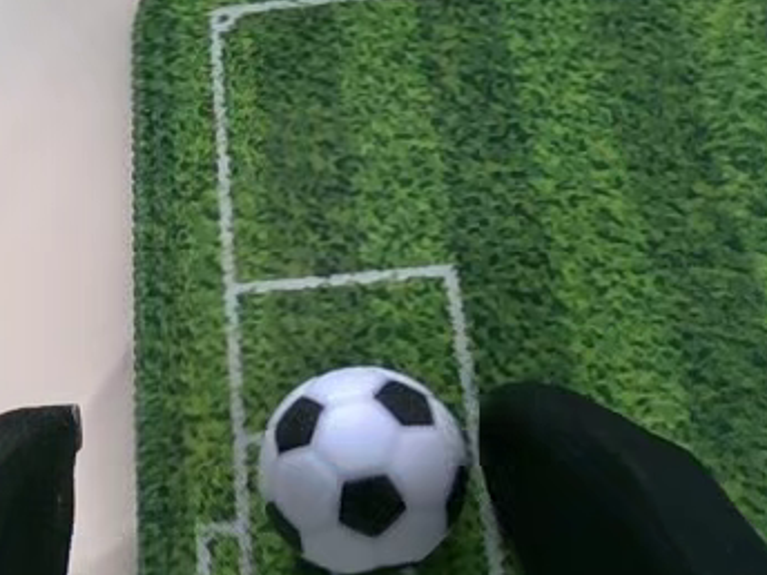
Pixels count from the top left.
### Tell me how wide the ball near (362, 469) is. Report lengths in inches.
0.8 in wide.

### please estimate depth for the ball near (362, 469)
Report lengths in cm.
It's about 8.7 cm away.

